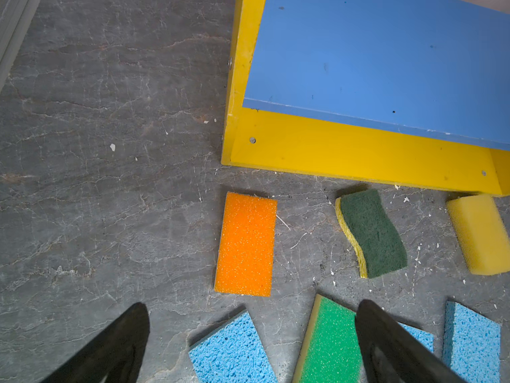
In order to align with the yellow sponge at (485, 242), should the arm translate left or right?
right

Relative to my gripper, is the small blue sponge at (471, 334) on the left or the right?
right

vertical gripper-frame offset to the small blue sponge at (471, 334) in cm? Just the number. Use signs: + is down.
22.0

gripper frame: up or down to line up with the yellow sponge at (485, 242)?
down

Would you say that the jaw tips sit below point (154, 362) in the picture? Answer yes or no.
no

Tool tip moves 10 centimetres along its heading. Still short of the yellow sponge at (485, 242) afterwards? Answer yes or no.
yes

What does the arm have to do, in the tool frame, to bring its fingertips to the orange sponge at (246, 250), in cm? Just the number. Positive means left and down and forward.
[0.9, 10.1, 15.5]

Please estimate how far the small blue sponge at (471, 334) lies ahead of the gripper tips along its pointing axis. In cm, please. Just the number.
13.0

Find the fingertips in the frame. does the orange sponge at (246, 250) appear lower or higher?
higher

